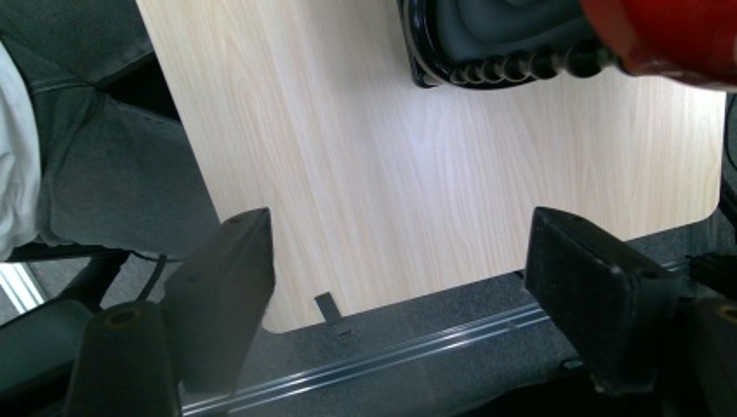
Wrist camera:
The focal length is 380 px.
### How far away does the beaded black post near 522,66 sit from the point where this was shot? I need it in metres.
about 0.191 metres

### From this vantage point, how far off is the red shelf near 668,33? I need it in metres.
about 0.098 metres

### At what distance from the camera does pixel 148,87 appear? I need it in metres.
about 0.534 metres

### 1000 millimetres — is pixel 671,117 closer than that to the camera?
yes

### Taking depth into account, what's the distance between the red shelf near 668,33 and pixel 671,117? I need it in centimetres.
about 43.3 centimetres

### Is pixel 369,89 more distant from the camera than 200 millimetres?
yes

